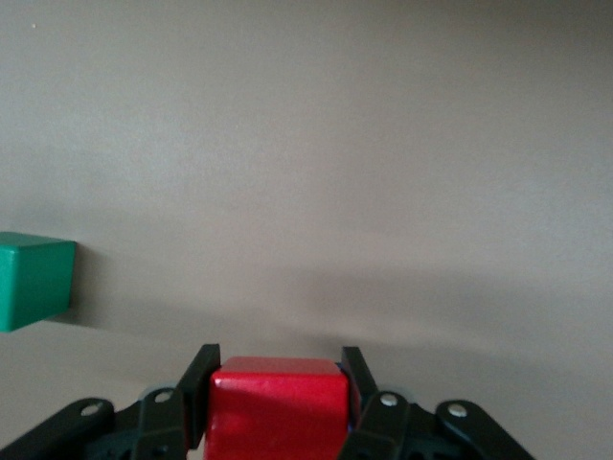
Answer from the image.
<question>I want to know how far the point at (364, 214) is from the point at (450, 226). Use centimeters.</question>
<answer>5.8 centimeters</answer>
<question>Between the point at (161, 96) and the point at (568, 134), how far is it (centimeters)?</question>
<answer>27.2 centimeters</answer>
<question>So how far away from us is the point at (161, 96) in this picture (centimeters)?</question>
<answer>24.7 centimeters</answer>
